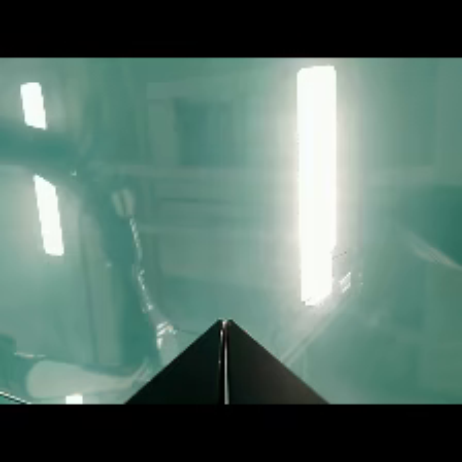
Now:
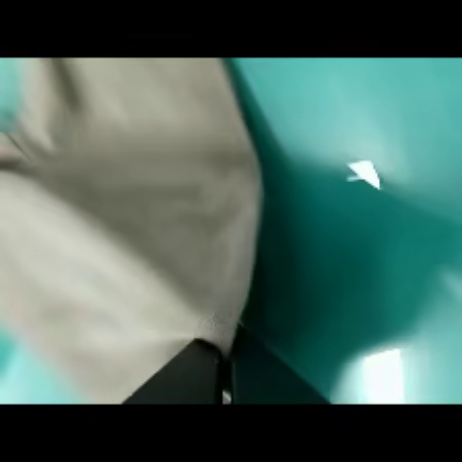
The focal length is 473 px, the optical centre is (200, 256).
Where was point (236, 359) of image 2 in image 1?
on the gripper
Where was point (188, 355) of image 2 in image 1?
on the gripper
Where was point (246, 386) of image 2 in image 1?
on the gripper
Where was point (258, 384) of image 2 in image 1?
on the gripper
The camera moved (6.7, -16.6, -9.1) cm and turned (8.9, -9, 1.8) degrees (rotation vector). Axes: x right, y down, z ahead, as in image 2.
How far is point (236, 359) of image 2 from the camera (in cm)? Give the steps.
In image 1: it moves with the camera, so can't triangulate
Depth by eye ~ 15.7 cm
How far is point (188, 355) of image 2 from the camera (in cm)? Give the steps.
In image 1: it moves with the camera, so can't triangulate
Depth by eye ~ 15.9 cm
